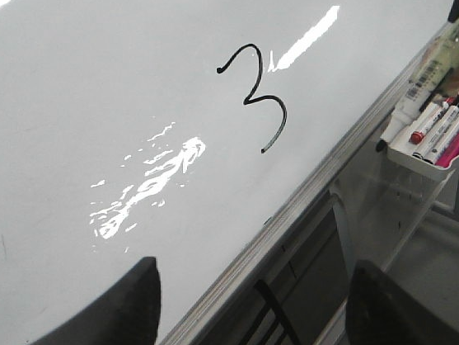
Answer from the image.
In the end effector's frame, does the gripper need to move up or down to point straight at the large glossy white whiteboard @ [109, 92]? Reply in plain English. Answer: Go up.
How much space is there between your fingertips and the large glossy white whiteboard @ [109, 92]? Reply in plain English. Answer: My estimate: 22.7 centimeters.
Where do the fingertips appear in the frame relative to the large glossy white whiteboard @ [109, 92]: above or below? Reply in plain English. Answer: In the frame, the fingertips are below the large glossy white whiteboard @ [109, 92].
